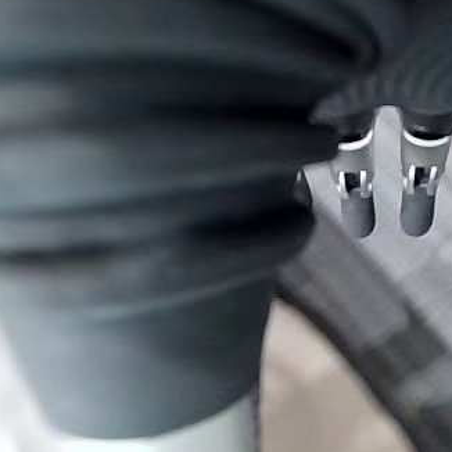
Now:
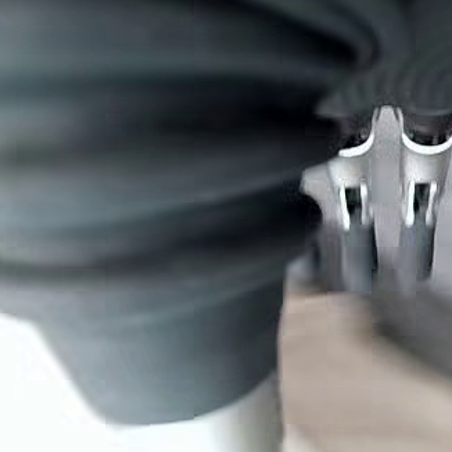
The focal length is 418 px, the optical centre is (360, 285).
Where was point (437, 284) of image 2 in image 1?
hidden
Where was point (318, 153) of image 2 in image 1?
on the gripper
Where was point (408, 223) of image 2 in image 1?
moved
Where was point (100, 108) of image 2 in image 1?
on the gripper
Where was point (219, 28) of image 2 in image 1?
on the gripper
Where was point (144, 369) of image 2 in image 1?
on the gripper
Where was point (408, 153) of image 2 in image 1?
on the gripper
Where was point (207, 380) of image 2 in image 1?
on the gripper
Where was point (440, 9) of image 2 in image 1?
on the gripper
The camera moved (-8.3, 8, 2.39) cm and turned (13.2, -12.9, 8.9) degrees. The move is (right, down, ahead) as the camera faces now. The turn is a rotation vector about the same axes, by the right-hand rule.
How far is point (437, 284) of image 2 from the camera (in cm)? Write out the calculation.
Match in image 1: hidden, so can't triangulate
Depth by eye ≈ 72.5 cm
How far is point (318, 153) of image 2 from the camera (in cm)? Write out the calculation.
Match in image 1: it moves with the camera, so can't triangulate
Depth by eye ≈ 6.5 cm
